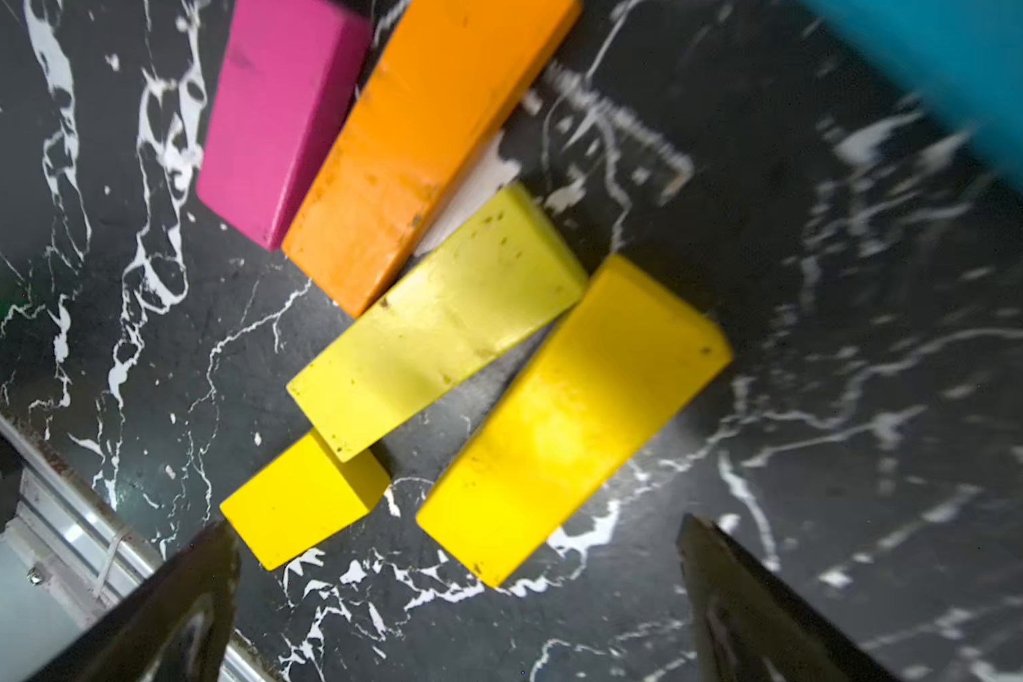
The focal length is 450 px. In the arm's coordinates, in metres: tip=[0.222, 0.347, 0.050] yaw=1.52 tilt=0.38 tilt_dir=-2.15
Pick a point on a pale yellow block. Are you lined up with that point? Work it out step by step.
Pale yellow block: pixel (436, 325)
Spot straight below the gripper: (497, 466)
Gap right in the picture ≈ -0.017 m
Gap up in the picture ≈ 0.035 m
Picture right, in the arm's axes = (cos(yaw), sin(yaw)) = (cos(1.52), sin(1.52)) = (0.051, 0.999)
Picture up, in the arm's axes = (-sin(yaw), cos(yaw)) = (-0.999, 0.051)
Move = gap right · picture right + gap up · picture up = -0.017 · (0.051, 0.999) + 0.035 · (-0.999, 0.051) = (-0.036, -0.015) m
Goal = tip + move = (0.222, 0.347) + (-0.036, -0.015) = (0.186, 0.332) m
Distance to move = √((-0.036)² + (-0.015)²) = 0.039 m
Lined up (within 0.02 m)? 0.039 ≥ 0.02, so no
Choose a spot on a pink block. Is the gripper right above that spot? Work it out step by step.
Pink block: pixel (284, 101)
Spot straight below the gripper: (497, 466)
Gap right in the picture ≈ -0.054 m
Gap up in the picture ≈ 0.085 m
Picture right, in the arm's axes = (cos(yaw), sin(yaw)) = (cos(1.52), sin(1.52)) = (0.051, 0.999)
Picture up, in the arm's axes = (-sin(yaw), cos(yaw)) = (-0.999, 0.051)
Move = gap right · picture right + gap up · picture up = -0.054 · (0.051, 0.999) + 0.085 · (-0.999, 0.051) = (-0.088, -0.050) m
Goal = tip + move = (0.222, 0.347) + (-0.088, -0.050) = (0.134, 0.297) m
Distance to move = √((-0.088)² + (-0.050)²) = 0.101 m
Lined up (within 0.02 m)? 0.101 ≥ 0.02, so no
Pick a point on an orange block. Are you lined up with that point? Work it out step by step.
Orange block: pixel (436, 101)
Spot straight below the gripper: (497, 466)
Gap right in the picture ≈ -0.015 m
Gap up in the picture ≈ 0.084 m
Picture right, in the arm's axes = (cos(yaw), sin(yaw)) = (cos(1.52), sin(1.52)) = (0.051, 0.999)
Picture up, in the arm's axes = (-sin(yaw), cos(yaw)) = (-0.999, 0.051)
Move = gap right · picture right + gap up · picture up = -0.015 · (0.051, 0.999) + 0.084 · (-0.999, 0.051) = (-0.085, -0.011) m
Goal = tip + move = (0.222, 0.347) + (-0.085, -0.011) = (0.137, 0.336) m
Distance to move = √((-0.085)² + (-0.011)²) = 0.086 m
Lined up (within 0.02 m)? 0.086 ≥ 0.02, so no
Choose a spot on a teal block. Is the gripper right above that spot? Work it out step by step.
Teal block: pixel (989, 28)
Spot straight below the gripper: (497, 466)
Gap right in the picture ≈ 0.075 m
Gap up in the picture ≈ 0.091 m
Picture right, in the arm's axes = (cos(yaw), sin(yaw)) = (cos(1.52), sin(1.52)) = (0.051, 0.999)
Picture up, in the arm's axes = (-sin(yaw), cos(yaw)) = (-0.999, 0.051)
Move = gap right · picture right + gap up · picture up = 0.075 · (0.051, 0.999) + 0.091 · (-0.999, 0.051) = (-0.087, 0.080) m
Goal = tip + move = (0.222, 0.347) + (-0.087, 0.080) = (0.135, 0.427) m
Distance to move = √((-0.087)² + 0.080²) = 0.118 m
Lined up (within 0.02 m)? 0.118 ≥ 0.02, so no
